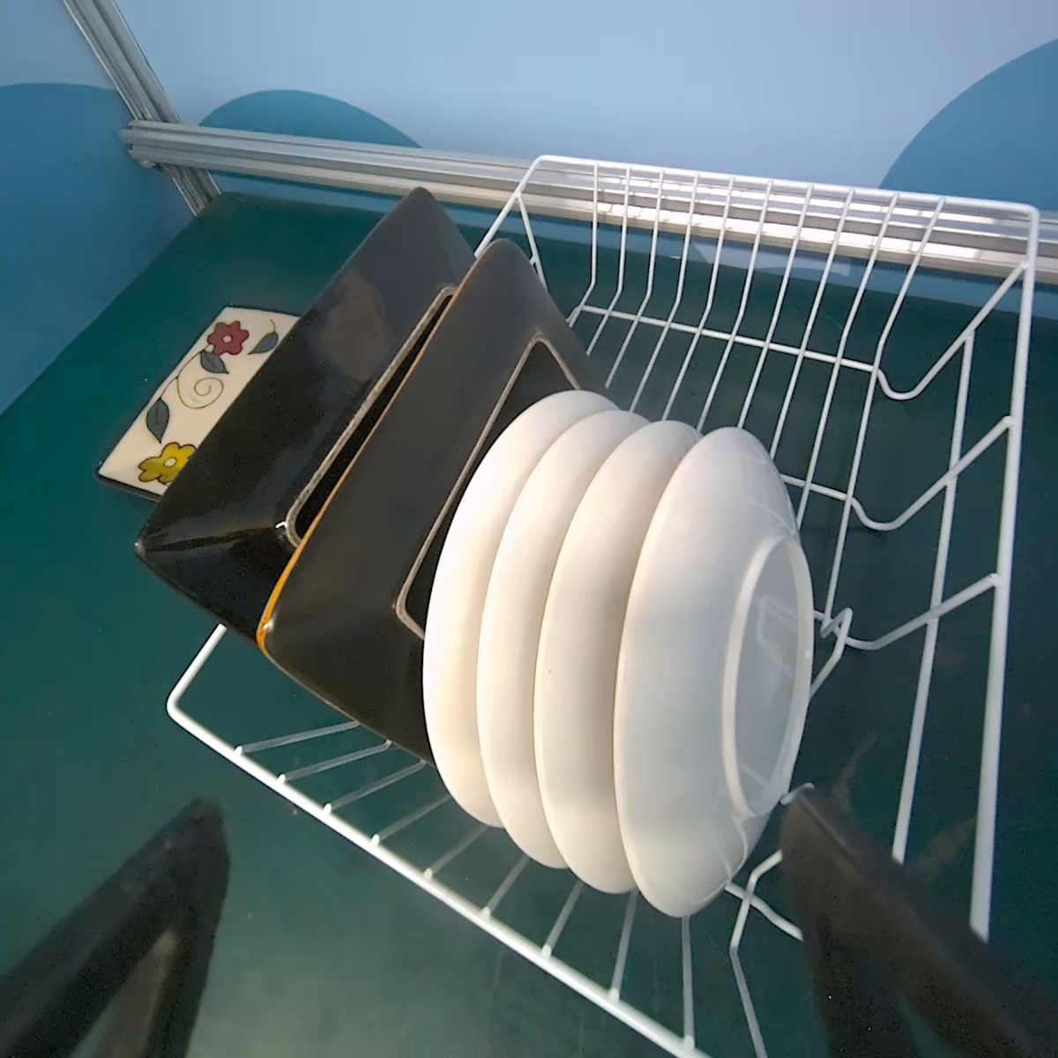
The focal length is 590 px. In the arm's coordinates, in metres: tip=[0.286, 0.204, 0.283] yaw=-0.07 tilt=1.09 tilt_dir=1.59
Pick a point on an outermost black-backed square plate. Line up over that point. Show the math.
Outermost black-backed square plate: at (231, 519)
Where the gripper would land: (575, 895)
Error right in the picture ≈ -0.111 m
Error up in the picture ≈ 0.109 m
Picture right, in the arm's axes = (cos(yaw), sin(yaw)) = (cos(-0.07), sin(-0.07)) = (0.998, -0.070)
Picture up, in the arm's axes = (-sin(yaw), cos(yaw)) = (0.070, 0.998)
Move = error right × picture right + error up × picture up = -0.111 × (0.998, -0.070) + 0.109 × (0.070, 0.998) = (-0.103, 0.117) m
New position = tip + move = (0.286, 0.204) + (-0.103, 0.117) = (0.183, 0.321) m
Distance to move = √((-0.103)² + 0.117²) = 0.156 m
Lined up already (within 0.02 m)? 0.156 ≥ 0.02, so no
